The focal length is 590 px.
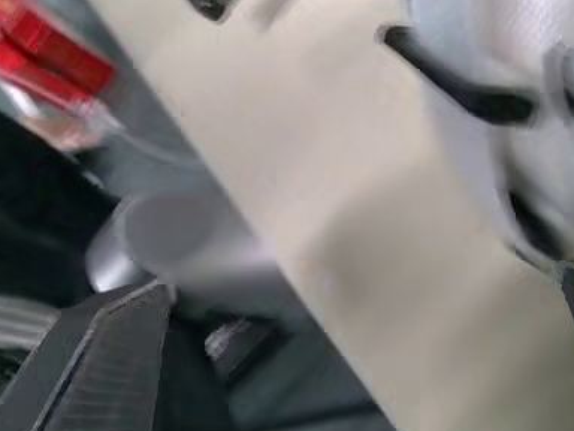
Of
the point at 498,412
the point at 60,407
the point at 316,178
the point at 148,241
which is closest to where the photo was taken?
the point at 60,407

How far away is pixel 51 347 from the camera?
2.97 inches

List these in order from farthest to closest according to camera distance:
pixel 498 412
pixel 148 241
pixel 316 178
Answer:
pixel 148 241, pixel 316 178, pixel 498 412

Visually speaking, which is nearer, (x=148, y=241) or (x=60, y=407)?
(x=60, y=407)

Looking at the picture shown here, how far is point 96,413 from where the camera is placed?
73mm

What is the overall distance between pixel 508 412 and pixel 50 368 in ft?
0.380

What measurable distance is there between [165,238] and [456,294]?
0.838 ft

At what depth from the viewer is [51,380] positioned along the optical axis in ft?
0.225

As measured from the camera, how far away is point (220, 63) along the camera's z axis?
22.7 centimetres

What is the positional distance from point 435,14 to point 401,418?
4.60 inches

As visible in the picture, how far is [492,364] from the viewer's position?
0.491 feet

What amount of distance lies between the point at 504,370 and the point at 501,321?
0.013 metres

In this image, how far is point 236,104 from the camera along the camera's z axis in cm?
22.3

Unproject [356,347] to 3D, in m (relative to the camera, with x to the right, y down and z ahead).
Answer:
(0.022, 0.041, 0.176)

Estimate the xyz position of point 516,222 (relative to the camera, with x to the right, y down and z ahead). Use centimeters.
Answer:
(4.2, 0.1, 10.4)

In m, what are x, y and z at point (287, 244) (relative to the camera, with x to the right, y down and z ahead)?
(0.001, 0.011, 0.207)

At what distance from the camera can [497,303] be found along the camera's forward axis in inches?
6.09

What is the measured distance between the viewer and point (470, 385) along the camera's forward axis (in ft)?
0.497

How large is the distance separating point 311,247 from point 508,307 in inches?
2.80

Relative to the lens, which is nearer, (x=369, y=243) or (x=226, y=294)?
(x=369, y=243)

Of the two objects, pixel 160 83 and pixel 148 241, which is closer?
pixel 160 83

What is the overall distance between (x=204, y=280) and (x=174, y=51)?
176 millimetres

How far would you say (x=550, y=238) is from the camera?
104 millimetres
